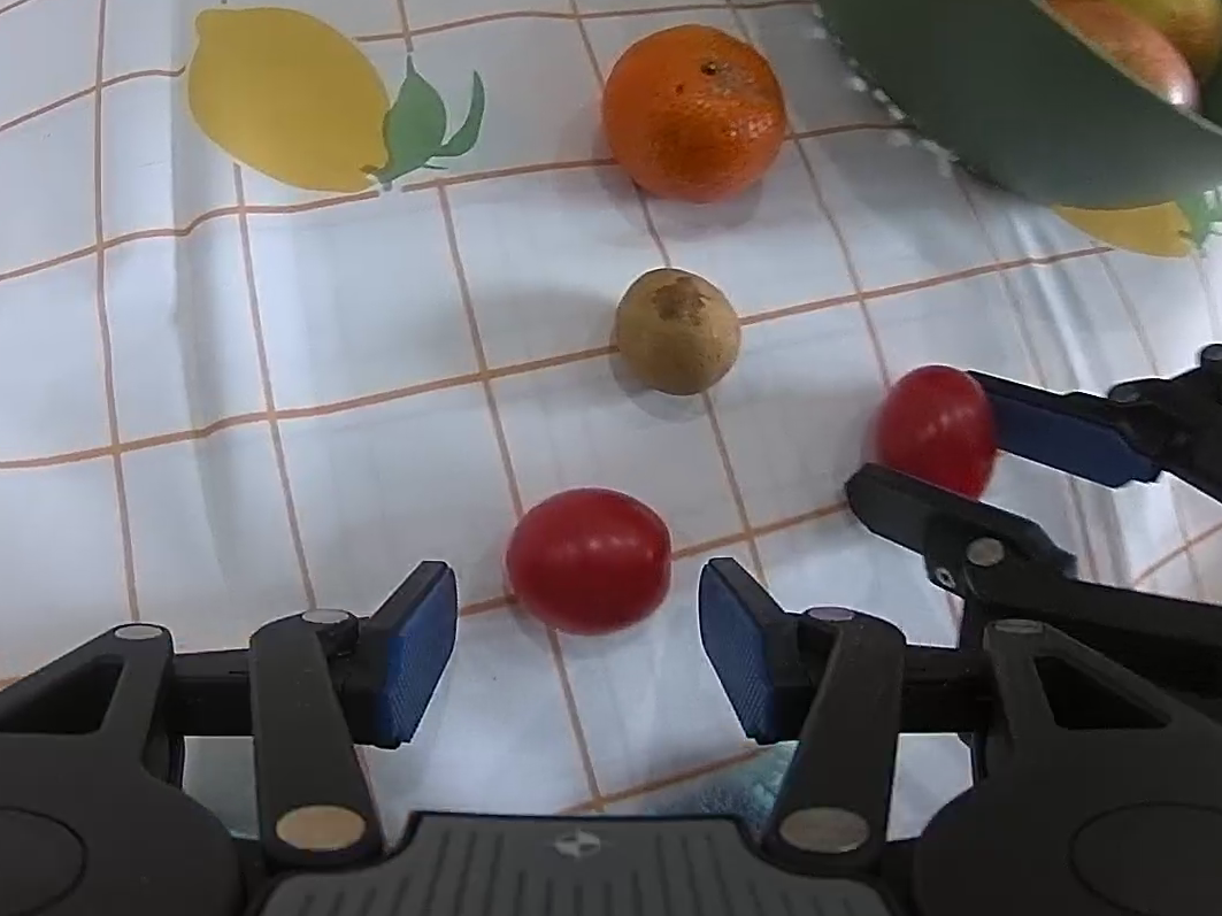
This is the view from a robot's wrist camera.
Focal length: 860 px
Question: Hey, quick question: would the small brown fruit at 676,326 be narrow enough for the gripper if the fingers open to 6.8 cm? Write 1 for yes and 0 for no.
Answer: 1

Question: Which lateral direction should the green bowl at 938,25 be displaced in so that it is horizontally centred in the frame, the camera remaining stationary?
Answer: left

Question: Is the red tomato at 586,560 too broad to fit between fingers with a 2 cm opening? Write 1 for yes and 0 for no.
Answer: 1

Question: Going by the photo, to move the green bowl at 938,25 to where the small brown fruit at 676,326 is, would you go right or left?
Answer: left

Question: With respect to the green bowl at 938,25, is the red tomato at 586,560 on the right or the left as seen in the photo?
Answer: left

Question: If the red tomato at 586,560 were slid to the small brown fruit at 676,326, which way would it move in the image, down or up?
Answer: up

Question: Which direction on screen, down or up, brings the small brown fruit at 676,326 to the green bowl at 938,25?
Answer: up

